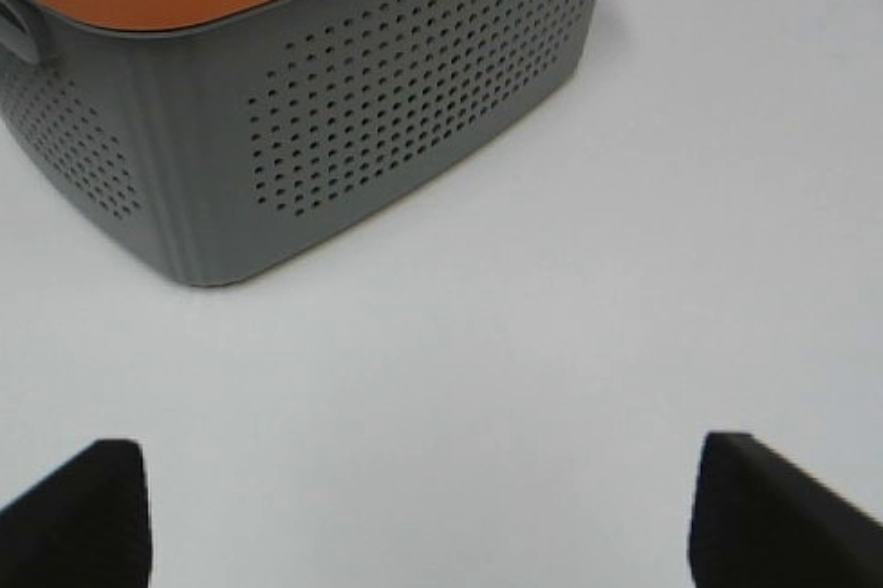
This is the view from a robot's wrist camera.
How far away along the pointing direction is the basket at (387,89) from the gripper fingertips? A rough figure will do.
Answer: 34 cm or so.
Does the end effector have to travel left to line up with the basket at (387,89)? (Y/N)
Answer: Y
